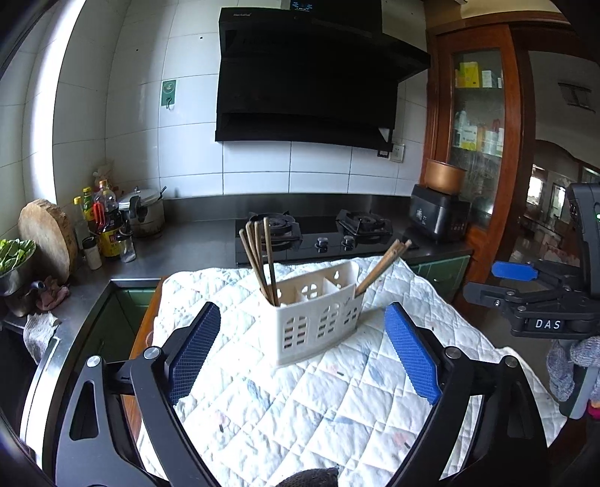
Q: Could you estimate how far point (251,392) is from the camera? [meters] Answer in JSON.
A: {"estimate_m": 0.311}
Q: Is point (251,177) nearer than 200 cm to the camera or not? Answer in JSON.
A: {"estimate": true}
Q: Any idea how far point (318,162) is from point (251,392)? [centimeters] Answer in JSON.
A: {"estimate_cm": 107.6}
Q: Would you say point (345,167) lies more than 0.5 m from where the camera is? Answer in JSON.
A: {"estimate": true}
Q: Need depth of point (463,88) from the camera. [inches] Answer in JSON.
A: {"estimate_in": 34.9}
